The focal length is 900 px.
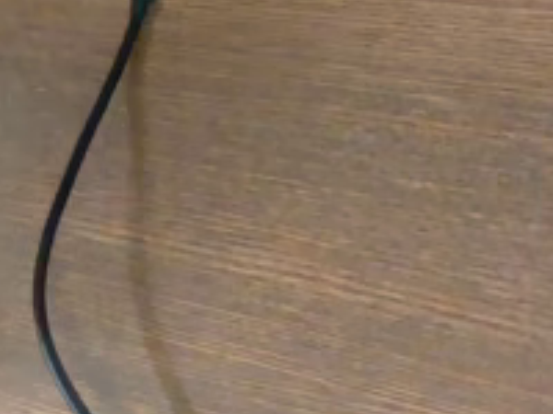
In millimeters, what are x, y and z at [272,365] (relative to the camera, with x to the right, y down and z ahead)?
(-3, 51, 301)

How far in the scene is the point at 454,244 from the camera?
0.967 feet

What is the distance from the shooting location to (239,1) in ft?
1.086

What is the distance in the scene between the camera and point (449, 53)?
1.008 feet

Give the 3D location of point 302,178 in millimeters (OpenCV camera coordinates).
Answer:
(8, -10, 312)

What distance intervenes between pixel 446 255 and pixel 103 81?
0.141 metres

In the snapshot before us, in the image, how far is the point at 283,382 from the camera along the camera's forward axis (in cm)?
30.0

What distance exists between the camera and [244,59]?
1.070 feet

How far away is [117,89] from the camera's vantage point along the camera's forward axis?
1.106 feet

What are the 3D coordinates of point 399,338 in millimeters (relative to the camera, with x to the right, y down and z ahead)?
(37, 40, 293)

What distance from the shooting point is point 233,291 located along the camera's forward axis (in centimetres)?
31.0

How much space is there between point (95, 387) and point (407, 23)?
0.546ft

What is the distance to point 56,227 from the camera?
33.1 cm

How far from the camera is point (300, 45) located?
1.053 feet

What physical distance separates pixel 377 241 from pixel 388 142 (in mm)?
33

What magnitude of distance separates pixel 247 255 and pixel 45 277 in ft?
0.256
